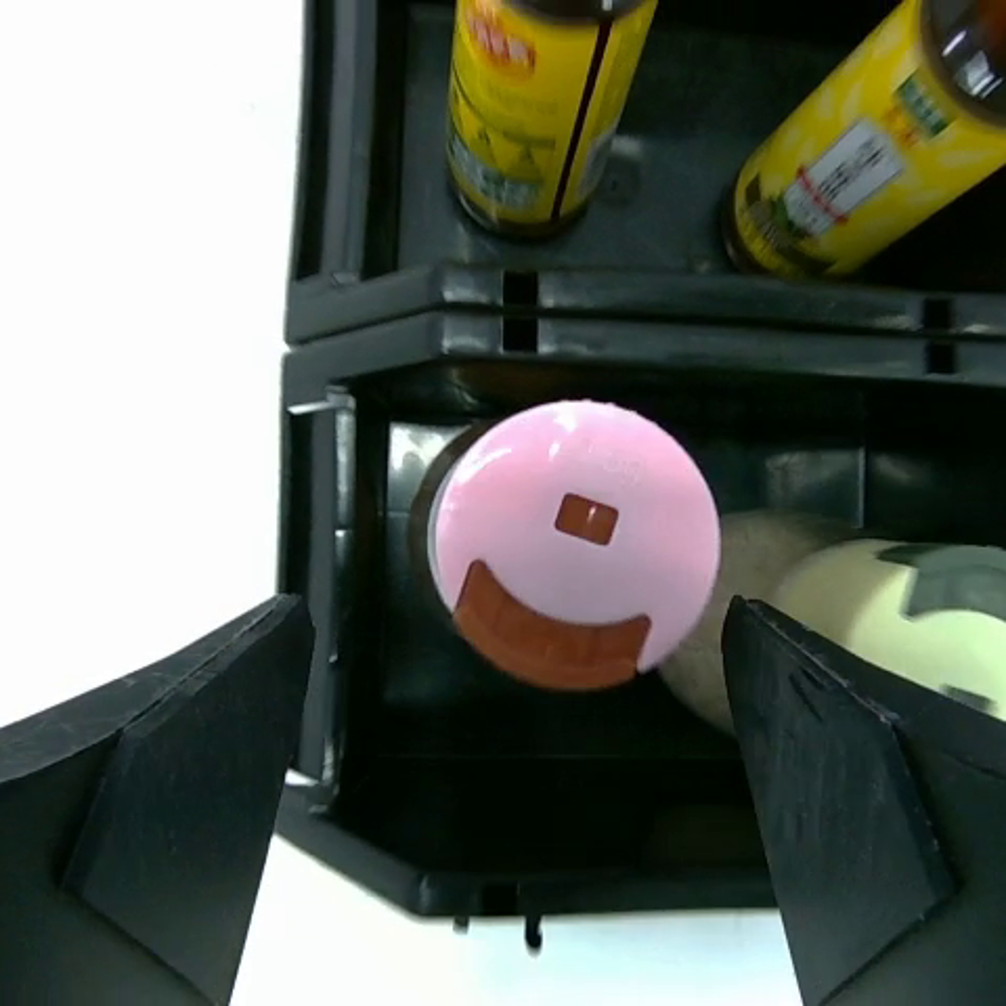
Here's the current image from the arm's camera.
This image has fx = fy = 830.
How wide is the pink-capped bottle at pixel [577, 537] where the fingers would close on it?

4.6 centimeters, roughly.

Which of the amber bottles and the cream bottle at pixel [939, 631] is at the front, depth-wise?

The cream bottle is closer.

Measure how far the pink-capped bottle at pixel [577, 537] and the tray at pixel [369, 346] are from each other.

7.4 centimeters or so.

